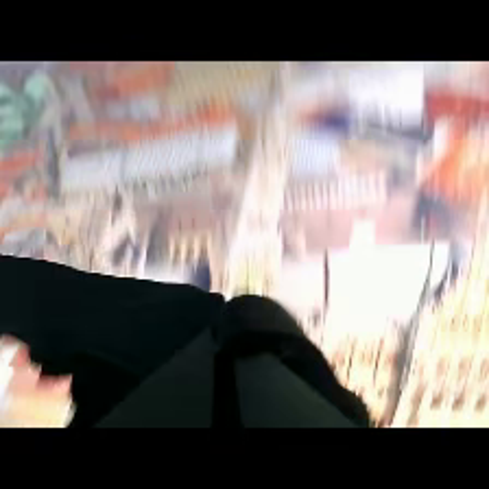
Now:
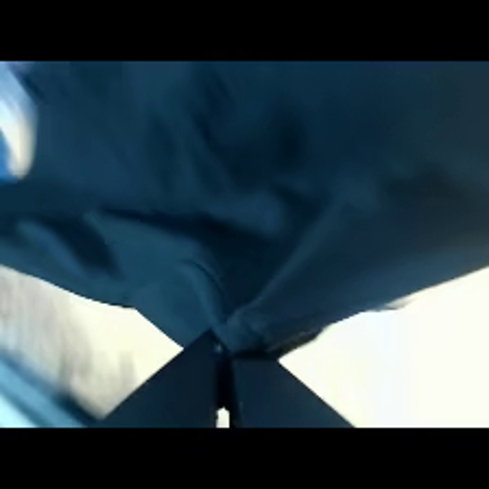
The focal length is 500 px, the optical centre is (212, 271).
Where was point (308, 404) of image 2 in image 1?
on the gripper
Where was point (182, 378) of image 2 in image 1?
on the gripper
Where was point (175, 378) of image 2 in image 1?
on the gripper
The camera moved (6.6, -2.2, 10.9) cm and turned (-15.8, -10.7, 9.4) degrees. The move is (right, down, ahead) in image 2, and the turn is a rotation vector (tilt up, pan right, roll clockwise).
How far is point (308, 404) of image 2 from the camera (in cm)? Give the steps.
Same point in image 1: it moves with the camera, so can't triangulate
Depth by eye ≈ 11.0 cm
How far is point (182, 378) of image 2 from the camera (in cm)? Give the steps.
Same point in image 1: it moves with the camera, so can't triangulate
Depth by eye ≈ 12.2 cm
